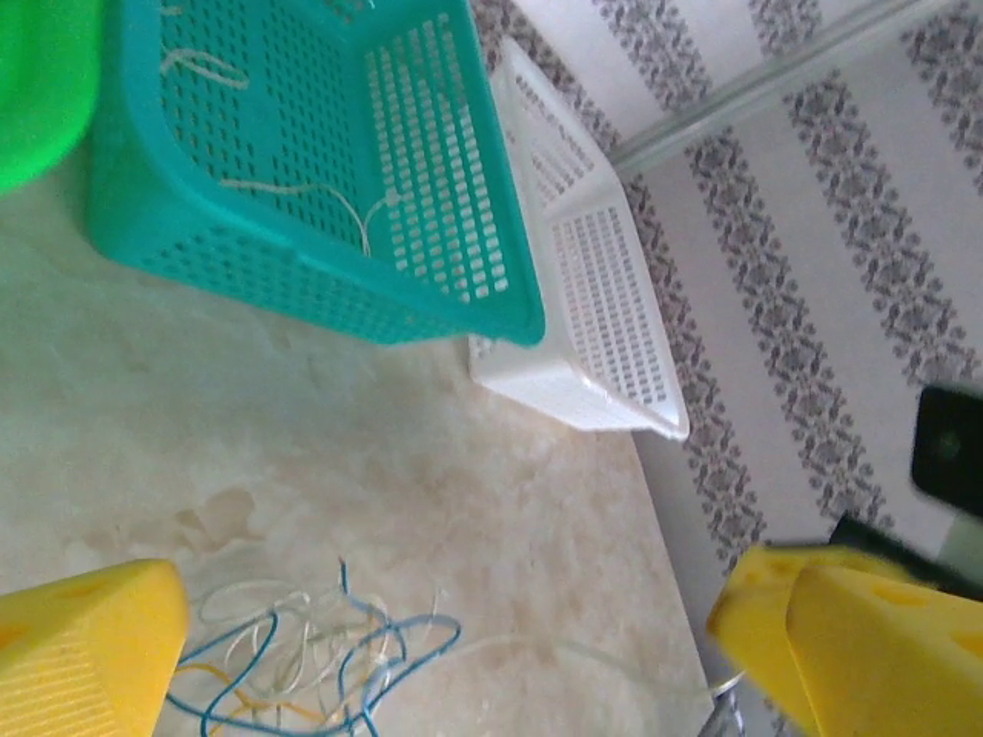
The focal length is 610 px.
The teal basket at column 298, row 154 — how far ahead of the fingertips along the approach axis?
Looks like 35.4 cm.
How far must the arm move sideways so the gripper is aligned with the teal basket at column 298, row 154?
I'd say 12.5 cm to the left.
Sideways and up-down adjustment to point the claw at the green basket at column 49, row 37?
12.9 cm to the left and 8.4 cm up should do it.
Vertically, in the tool's frame, how far is it from the tool tip's line to the teal basket at column 298, row 154?
It's 2.7 cm up.
